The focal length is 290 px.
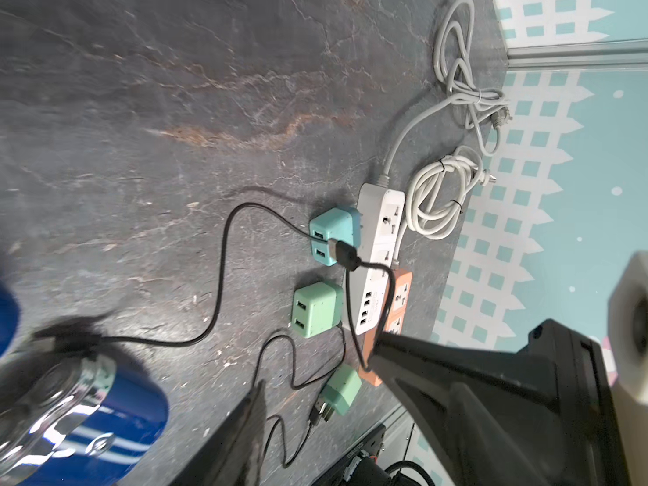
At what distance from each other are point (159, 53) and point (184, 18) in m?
0.023

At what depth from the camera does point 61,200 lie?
0.150 metres

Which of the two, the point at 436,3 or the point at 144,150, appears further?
the point at 436,3

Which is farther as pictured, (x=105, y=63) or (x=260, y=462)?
(x=105, y=63)

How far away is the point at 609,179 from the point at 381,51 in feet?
1.767

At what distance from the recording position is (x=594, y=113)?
523mm

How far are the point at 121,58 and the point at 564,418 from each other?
249 mm

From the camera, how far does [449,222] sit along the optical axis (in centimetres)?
43.6

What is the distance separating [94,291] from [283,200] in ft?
0.422

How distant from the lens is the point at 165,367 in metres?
0.210

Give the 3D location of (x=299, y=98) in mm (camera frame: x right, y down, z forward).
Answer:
(-17, -104, 229)

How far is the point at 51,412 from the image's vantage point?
0.479 feet

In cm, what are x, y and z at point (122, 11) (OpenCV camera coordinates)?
(-9.3, -10.1, 14.6)

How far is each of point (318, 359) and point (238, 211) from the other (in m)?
0.200

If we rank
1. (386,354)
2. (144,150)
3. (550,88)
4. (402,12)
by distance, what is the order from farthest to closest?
(550,88)
(402,12)
(144,150)
(386,354)

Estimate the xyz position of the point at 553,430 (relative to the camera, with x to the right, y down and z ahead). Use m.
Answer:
(0.092, 0.070, 0.109)

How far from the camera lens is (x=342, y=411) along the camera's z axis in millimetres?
362

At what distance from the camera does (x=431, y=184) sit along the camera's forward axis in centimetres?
40.2

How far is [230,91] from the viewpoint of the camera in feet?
0.626

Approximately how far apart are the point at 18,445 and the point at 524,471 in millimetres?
194

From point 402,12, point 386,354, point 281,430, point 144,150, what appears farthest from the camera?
point 281,430

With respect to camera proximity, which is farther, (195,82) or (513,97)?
(513,97)

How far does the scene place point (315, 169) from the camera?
0.260m
